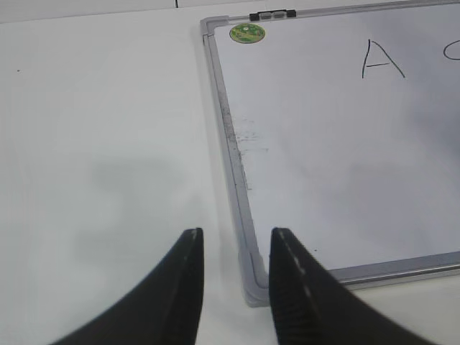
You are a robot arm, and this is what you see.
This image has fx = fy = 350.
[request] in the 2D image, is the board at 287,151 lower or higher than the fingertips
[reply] In the 2D image, the board at 287,151 appears higher than the fingertips.
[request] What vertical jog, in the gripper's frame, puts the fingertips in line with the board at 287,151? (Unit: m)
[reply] It's 0.060 metres down in the gripper's frame.
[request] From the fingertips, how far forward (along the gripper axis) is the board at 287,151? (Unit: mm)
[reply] I'd say 274 millimetres.
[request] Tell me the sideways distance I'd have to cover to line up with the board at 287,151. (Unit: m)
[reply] Around 0.061 metres right.
